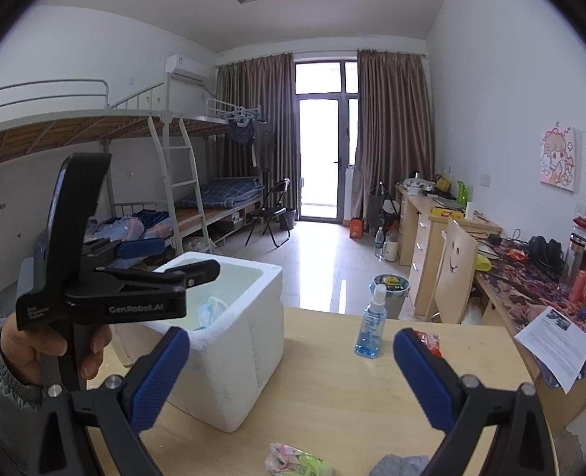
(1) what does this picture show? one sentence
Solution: A hand-held gripper with blue-padded fingers over a wooden table with a white bin and small items, in a room with bunk beds and desks.
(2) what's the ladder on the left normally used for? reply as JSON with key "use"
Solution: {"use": "climbing up to the top bunk"}
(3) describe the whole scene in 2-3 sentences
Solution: A dorm-like room with metal-framed bunk beds on the left, desks along the right and a bright glass door between dark curtains at the back. In the foreground a light wooden table holds a white bin, a bottle and a few small packets. A hand is holding a black gripper device on the left, with its blue-padded fingers reaching in at the bottom.
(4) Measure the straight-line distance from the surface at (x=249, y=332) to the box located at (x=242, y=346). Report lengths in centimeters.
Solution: about 1.8 centimetres
